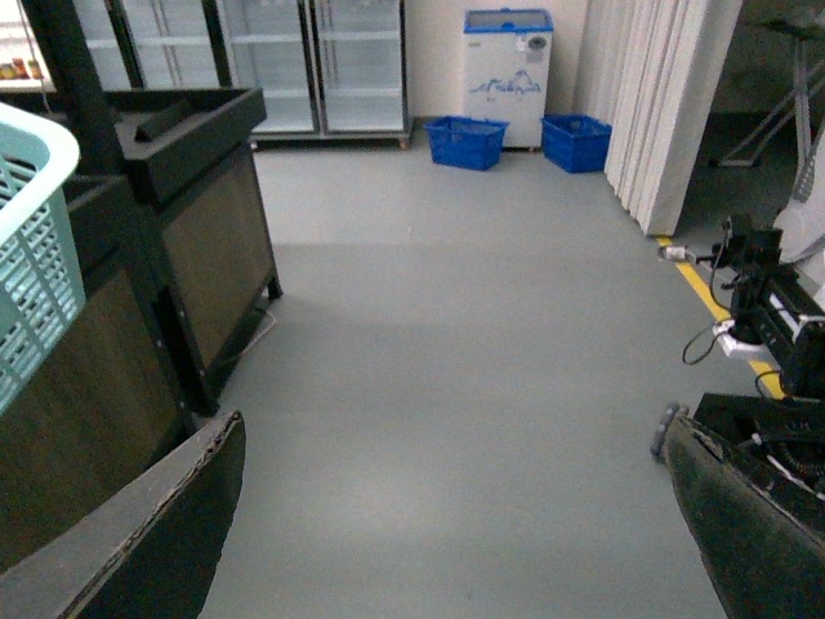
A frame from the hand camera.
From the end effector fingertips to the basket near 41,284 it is thirty-eight centimetres.
